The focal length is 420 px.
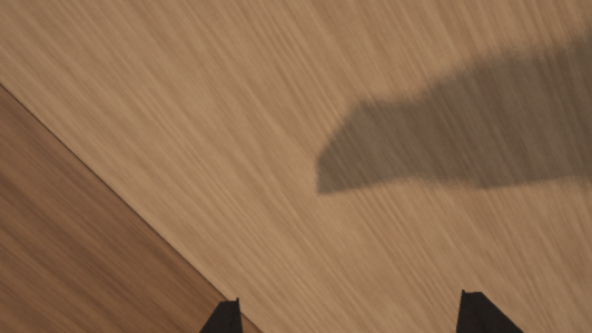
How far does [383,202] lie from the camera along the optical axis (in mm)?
182

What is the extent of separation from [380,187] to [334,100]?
0.04 meters

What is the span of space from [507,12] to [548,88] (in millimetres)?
35

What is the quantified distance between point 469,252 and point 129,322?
0.17 meters

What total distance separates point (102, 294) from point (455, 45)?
19.1cm

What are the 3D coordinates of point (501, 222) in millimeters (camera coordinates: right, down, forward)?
(93, 25, 185)

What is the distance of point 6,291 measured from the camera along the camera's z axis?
203 millimetres

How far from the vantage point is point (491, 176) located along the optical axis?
6.94 inches

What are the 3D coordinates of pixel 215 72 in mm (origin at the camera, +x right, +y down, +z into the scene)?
(-30, -36, 161)

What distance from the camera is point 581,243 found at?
189mm

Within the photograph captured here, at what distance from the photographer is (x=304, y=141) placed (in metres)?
0.17

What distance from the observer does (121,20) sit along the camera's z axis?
0.15 m

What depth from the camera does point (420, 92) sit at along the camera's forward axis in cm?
16.3

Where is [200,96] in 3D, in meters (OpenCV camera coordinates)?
(-0.037, -0.027, 0.165)

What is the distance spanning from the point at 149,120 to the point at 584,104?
17.4 centimetres

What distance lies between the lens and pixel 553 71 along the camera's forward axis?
0.16 metres

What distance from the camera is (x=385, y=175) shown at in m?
0.18
